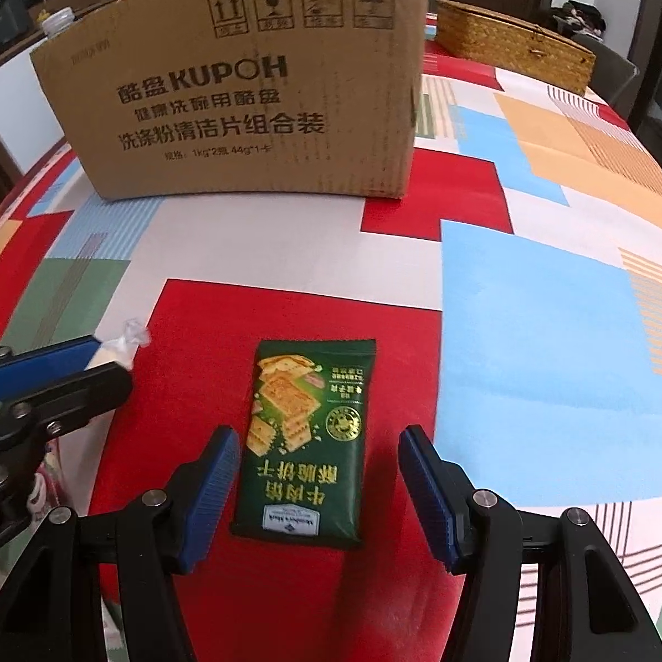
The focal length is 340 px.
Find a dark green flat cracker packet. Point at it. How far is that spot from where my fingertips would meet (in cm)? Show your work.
Where the fingertips would meet: pixel (321, 433), depth ≈ 12.9 cm
Dark green flat cracker packet: pixel (308, 440), depth ≈ 12.5 cm
Forward = object depth - fingertip depth = 12.5 - 12.9 = -0.4 cm
Right of the fingertips ≈ -0.5 cm
Down from the fingertips ≈ 0.2 cm
Distance = √(forward² + right² + down²) = √((-0.4)² + (-0.5)² + 0.2²) = 0.7 cm
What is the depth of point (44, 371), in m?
0.104
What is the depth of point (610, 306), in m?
0.153
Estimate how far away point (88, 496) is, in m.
0.127
